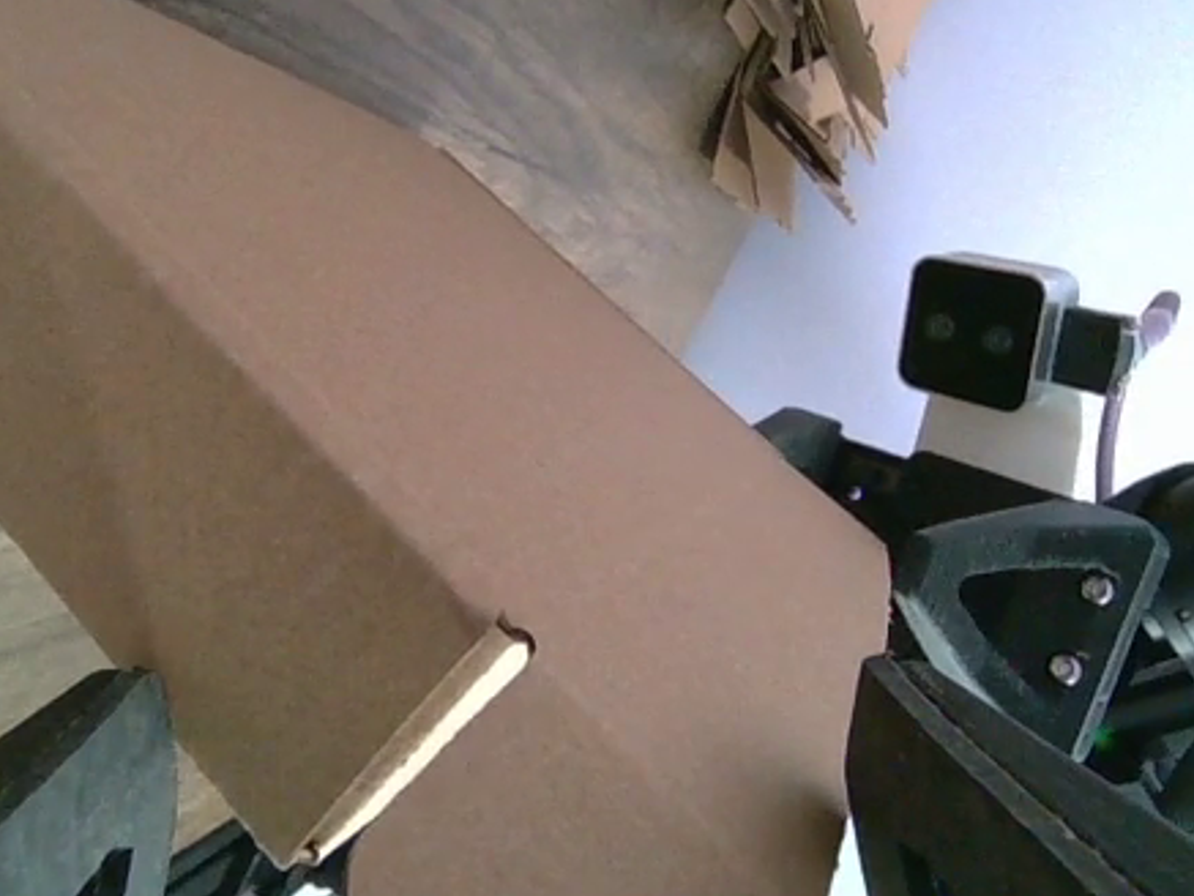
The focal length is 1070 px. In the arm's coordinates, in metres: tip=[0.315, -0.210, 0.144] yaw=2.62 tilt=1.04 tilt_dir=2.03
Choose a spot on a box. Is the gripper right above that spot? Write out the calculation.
Box: pixel (468, 585)
Spot straight below the gripper: (512, 724)
Offset right in the picture ~ 0.005 m, after correcting for the viewing angle (in raw pixels, the point is left of the landing spot)
Offset up in the picture ~ 0.012 m
Picture right, in the arm's axes = (cos(yaw), sin(yaw)) = (cos(2.62), sin(2.62)) = (-0.867, 0.498)
Picture up, in the arm's axes = (-sin(yaw), cos(yaw)) = (-0.498, -0.867)
Move = offset right * picture right + offset up * picture up = 0.005 * (-0.867, 0.498) + 0.012 * (-0.498, -0.867) = (-0.010, -0.008) m
New position = tip + move = (0.315, -0.210) + (-0.010, -0.008) = (0.305, -0.218) m
Distance to move = sqrt((-0.010)**2 + (-0.008)**2) = 0.013 m
Lined up (within 0.02 m)? 0.013 < 0.02, so yes
